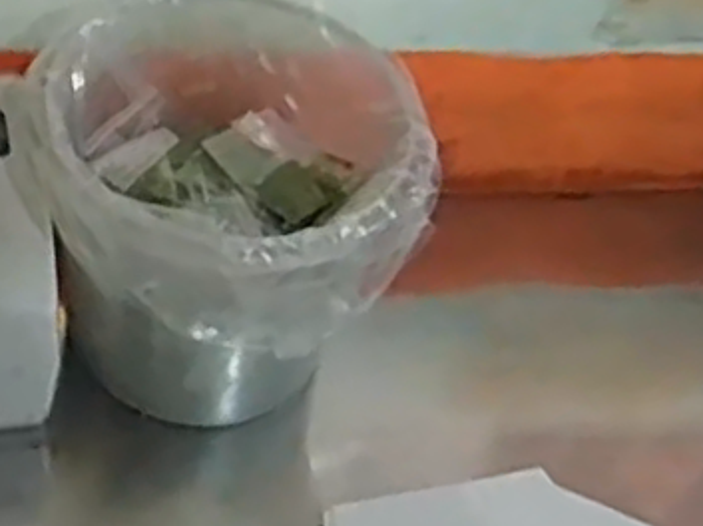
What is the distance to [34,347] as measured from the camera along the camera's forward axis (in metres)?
0.803

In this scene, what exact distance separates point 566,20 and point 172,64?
1.051 feet

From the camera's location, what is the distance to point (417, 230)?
79.8 centimetres

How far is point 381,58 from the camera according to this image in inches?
33.61

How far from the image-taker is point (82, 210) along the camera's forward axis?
29.41 inches

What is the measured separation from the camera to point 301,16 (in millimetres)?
877

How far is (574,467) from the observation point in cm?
153.5

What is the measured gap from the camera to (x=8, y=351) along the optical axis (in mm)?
800

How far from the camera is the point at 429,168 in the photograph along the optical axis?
0.799 meters

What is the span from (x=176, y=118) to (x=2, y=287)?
9.18 inches

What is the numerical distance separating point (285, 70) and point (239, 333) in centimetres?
22.8

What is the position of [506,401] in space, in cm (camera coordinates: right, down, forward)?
(17.1, 15.5, 144.2)

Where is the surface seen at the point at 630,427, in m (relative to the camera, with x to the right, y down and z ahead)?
(0.315, 0.187, 1.496)

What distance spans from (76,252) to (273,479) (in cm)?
32.2

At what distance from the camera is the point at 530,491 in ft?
2.961

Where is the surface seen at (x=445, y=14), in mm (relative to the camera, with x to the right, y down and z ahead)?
(73, -197, 988)
